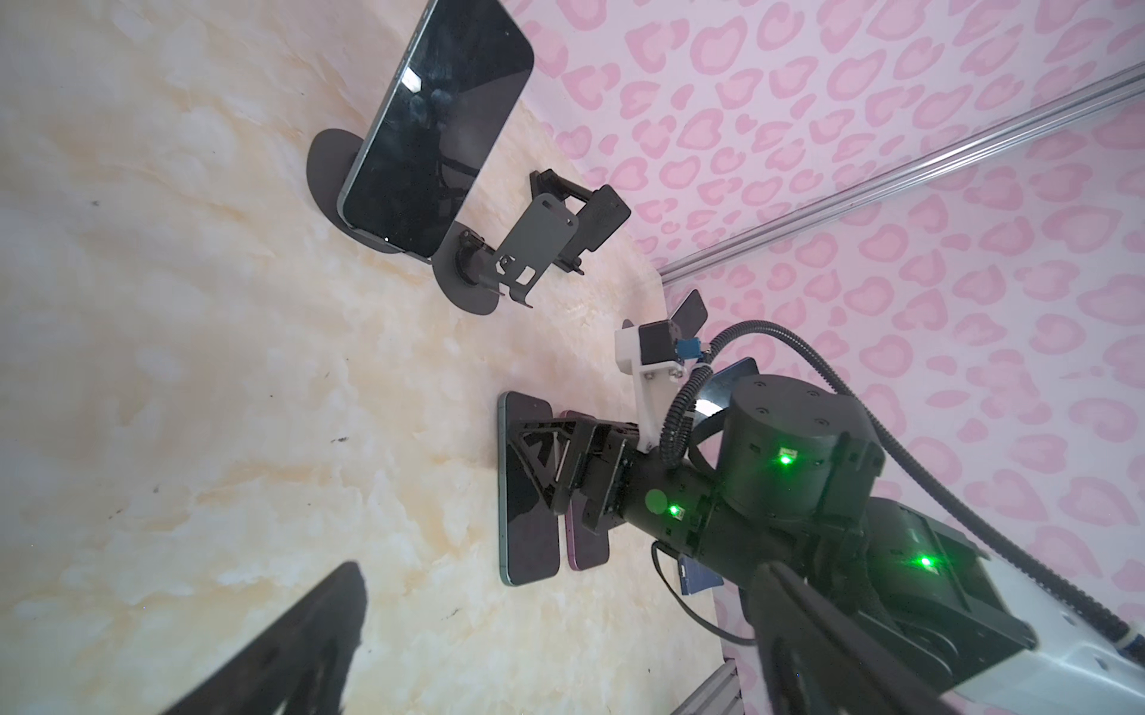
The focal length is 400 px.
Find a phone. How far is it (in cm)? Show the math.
Location: (459, 80)
Endpoints: (386, 96), (492, 147)
Size in the image = √((492 − 386)² + (147 − 96)²) = 118 px
True size ≈ 6.9 cm
Depth = focal length × true size ÷ size in the image = 400 × 6.9 ÷ 118 = 23.4 cm
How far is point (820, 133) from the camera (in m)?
0.664
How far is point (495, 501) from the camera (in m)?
0.323
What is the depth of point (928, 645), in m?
0.199
